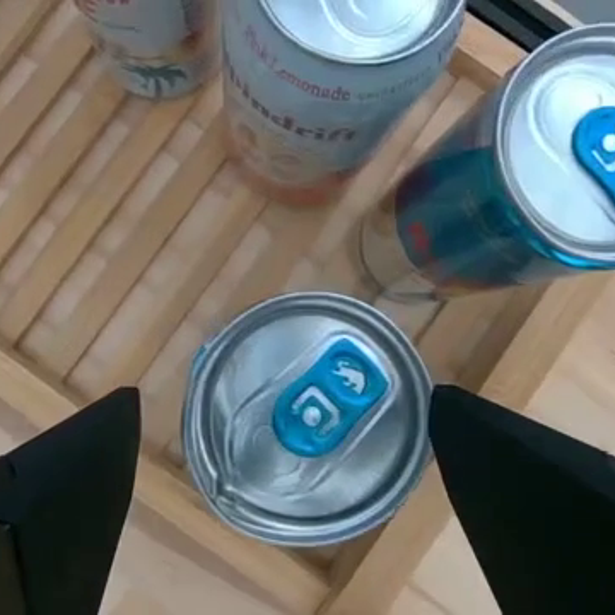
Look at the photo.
Which is closer to the end-of-arm tool, the silver can @ (311, 419) or the blue-bodied can @ (586, 144)?
A: the silver can
B: the blue-bodied can
Answer: A
Teleop check — nudging the hand 0.1 m forward, would it still be short of the lemonade can @ (339, 70)?
A: No
B: Yes
Answer: A
In the wrist view, how should the gripper be shifted to sit in line with the lemonade can @ (339, 70)?
A: 0.014 m right and 0.063 m up
B: 0.014 m right and 0.063 m down
Answer: A
